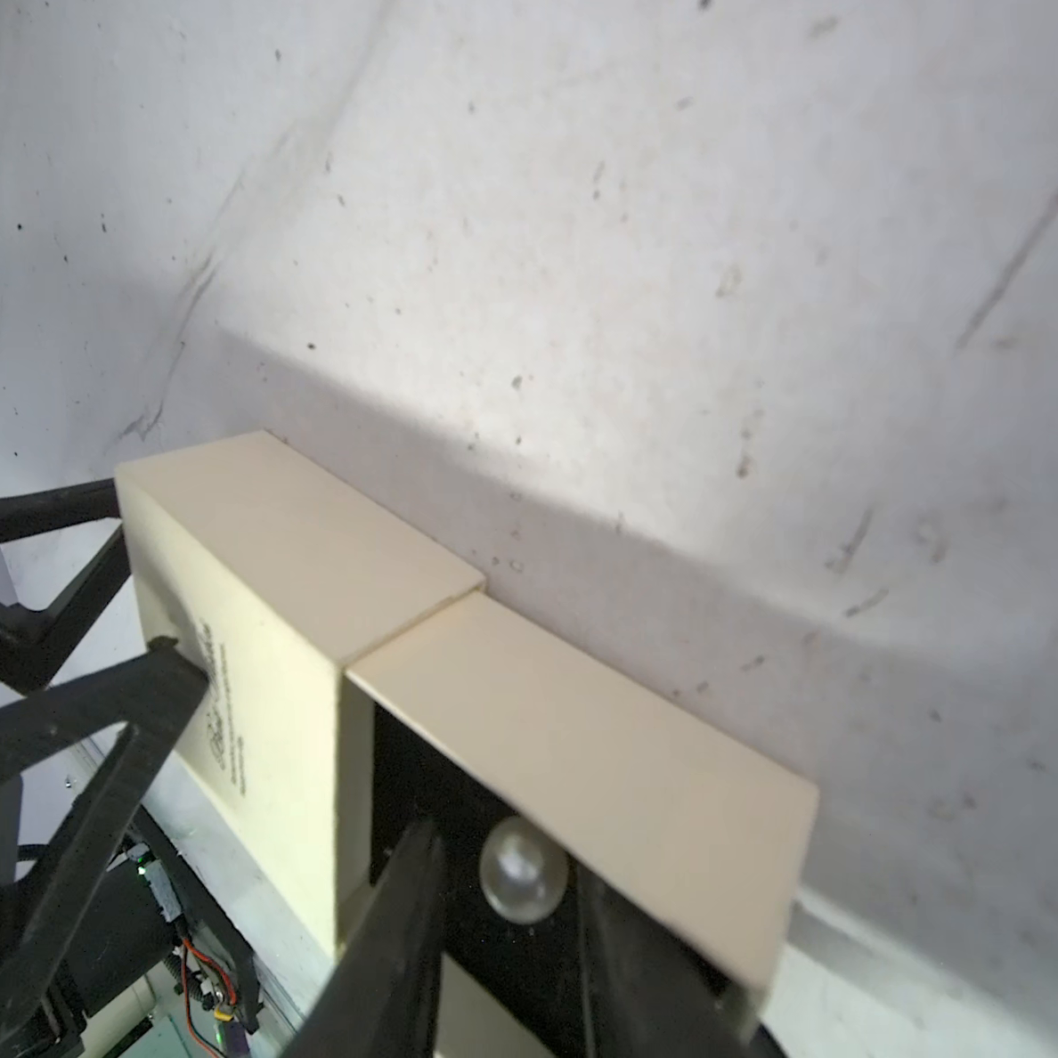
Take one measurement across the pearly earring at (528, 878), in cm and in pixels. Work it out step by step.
Actual span ≈ 1.3 cm
Edges: (483, 845), (560, 902)
Span in the image = √((560 − 483)² + (902 − 845)²) = 96 px
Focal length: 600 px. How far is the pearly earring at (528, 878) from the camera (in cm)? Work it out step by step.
Distance = focal length × actual span / span in the image = 600 × 1.3 / 96 = 8.1 cm
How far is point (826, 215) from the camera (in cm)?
6.6
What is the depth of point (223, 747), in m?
0.139
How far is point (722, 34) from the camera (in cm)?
6.7
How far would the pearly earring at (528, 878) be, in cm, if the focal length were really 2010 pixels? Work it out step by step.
Distance = focal length × actual span / span in the image = 2010 × 1.3 / 96 = 27.2 cm
